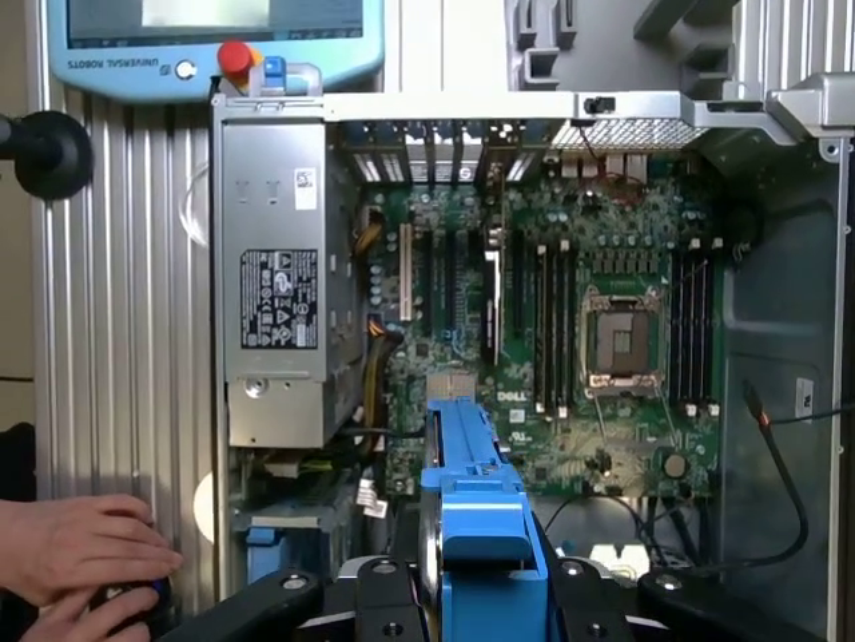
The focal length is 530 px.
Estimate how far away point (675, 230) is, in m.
0.476
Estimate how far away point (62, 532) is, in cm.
45.3
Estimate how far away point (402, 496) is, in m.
0.497
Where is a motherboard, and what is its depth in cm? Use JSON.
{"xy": [556, 300], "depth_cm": 47.7}
